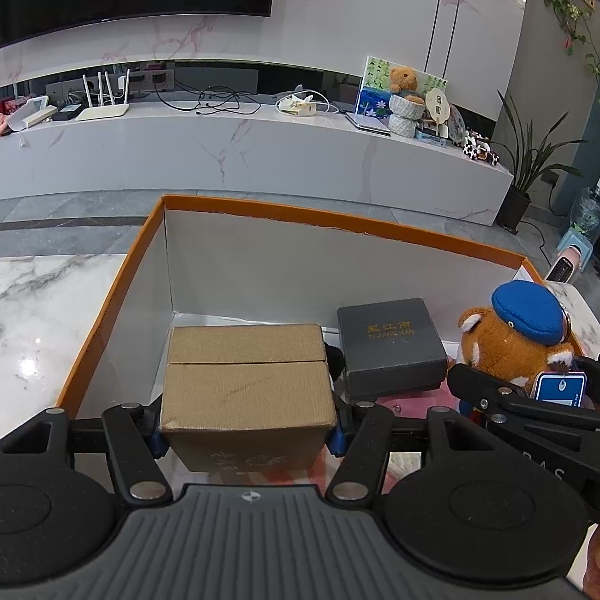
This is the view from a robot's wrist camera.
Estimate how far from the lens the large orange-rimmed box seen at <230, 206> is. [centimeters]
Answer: 21.6 centimetres.
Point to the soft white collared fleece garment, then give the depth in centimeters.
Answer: Not visible.
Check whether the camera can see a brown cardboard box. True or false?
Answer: True.
